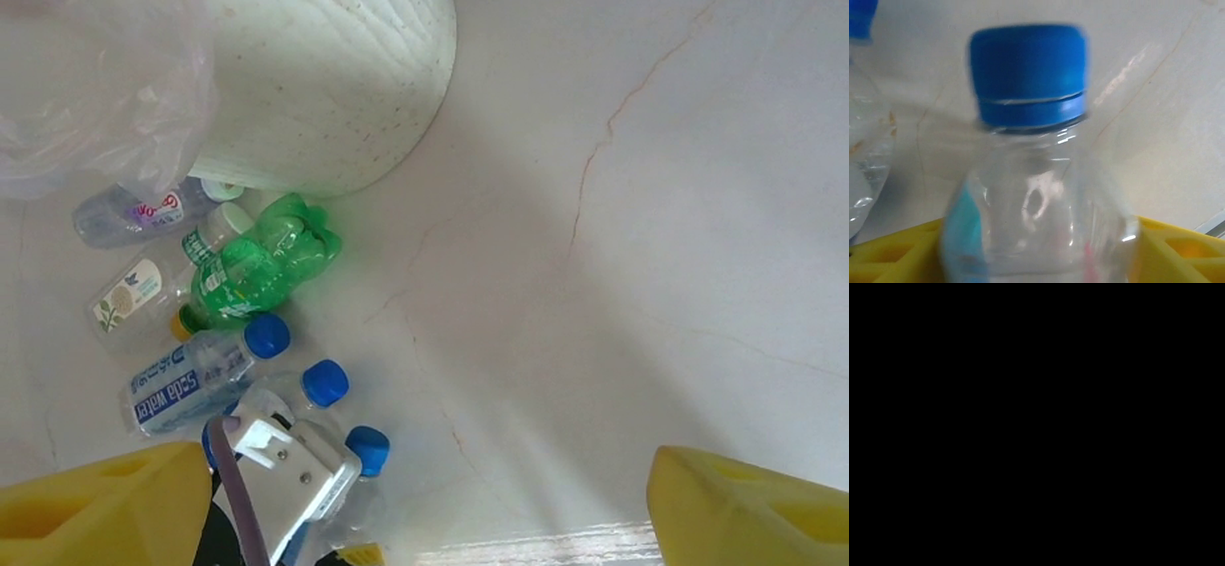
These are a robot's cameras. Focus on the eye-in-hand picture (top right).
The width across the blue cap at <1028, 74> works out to 4.3 cm.
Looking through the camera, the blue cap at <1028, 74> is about 7.5 cm away.
